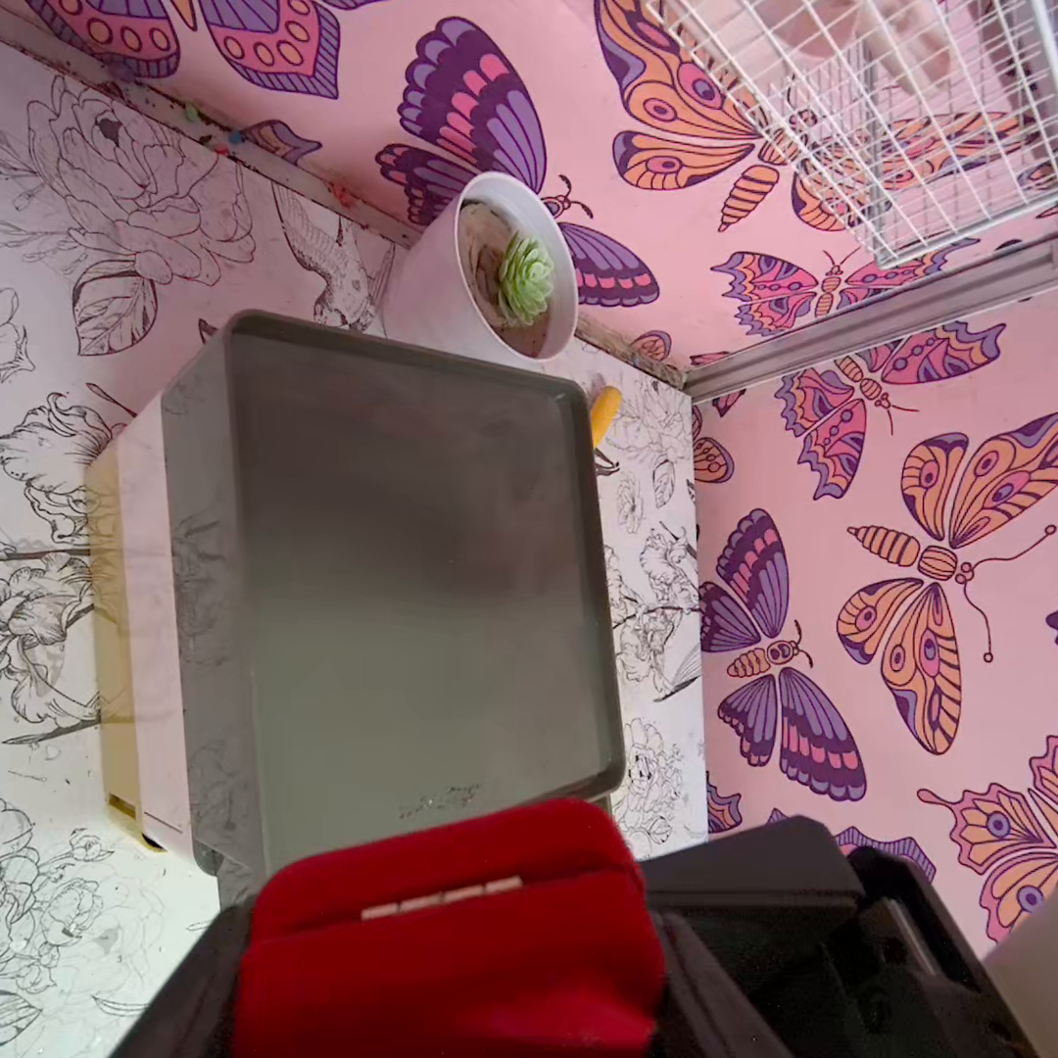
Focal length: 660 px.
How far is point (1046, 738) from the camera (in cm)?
59.0
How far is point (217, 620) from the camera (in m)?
0.236
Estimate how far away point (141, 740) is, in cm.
31.5
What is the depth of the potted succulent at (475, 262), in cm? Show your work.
True size ≈ 13.1 cm
Endpoints: (413, 248), (575, 286)
Size in the image = sqrt((575 - 413)^2 + (286 - 248)^2) = 166 px
Distance from the camera = focal length * true size / size in the image = 660 * 13.1 / 166 = 52.1 cm
